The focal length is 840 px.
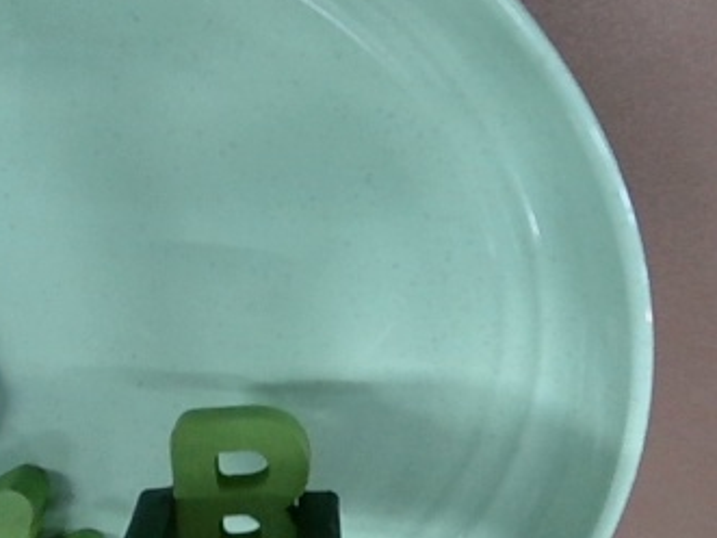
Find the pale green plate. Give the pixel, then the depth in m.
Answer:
[416,74], 0.138 m

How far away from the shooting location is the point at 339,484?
17.3 centimetres

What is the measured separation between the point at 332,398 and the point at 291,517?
0.95 inches

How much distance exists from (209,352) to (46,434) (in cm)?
4.1

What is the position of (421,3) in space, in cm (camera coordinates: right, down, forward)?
(1.0, -4.1, 12.9)

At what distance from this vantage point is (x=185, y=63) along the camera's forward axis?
0.138 m

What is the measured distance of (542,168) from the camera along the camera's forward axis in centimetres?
13.7

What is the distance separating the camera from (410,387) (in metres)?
0.163

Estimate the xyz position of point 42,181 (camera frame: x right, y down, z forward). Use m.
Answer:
(-0.057, -0.016, 0.148)

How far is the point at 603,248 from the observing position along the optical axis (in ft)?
0.441

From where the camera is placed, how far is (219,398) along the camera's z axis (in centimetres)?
16.6

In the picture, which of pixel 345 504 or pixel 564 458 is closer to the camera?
pixel 564 458

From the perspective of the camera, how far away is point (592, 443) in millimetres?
148

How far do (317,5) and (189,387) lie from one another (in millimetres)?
78

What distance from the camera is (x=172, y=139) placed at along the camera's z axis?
144mm

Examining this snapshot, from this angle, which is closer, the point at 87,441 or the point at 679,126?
the point at 679,126

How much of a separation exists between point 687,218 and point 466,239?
0.041 meters
